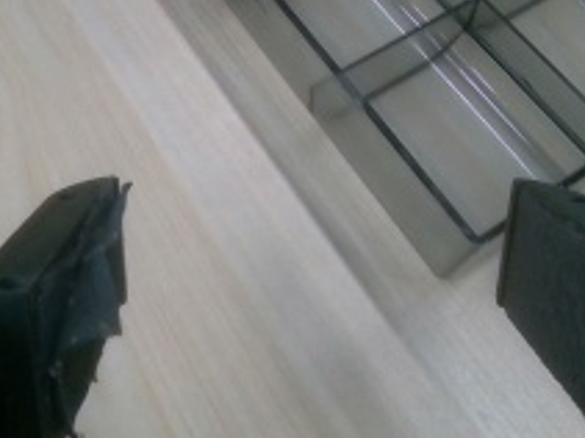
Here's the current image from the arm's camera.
Q: Find the distance between point (528, 115) and the box at (447, 37).
A: 3.5 cm
B: 2.1 cm
A: A
Q: Give me the direct distance from point (414, 87) to point (245, 134).
A: 5.7 cm
B: 8.1 cm
A: A
Q: Is point (20, 295) further away from the camera than the box at (447, 37)?
A: No
B: Yes
A: A
Q: Point (245, 134): less than 30 cm from camera?
A: Yes
B: No
A: A
Q: What's the 3D distance point (20, 295) to point (209, 153)?
A: 12.6 cm
B: 18.8 cm
C: 27.9 cm
D: 8.5 cm
A: A
Q: From this vantage point, how far off is point (209, 153)?
A: 33.8 cm
B: 110.6 cm
C: 61.2 cm
D: 18.7 cm
A: D
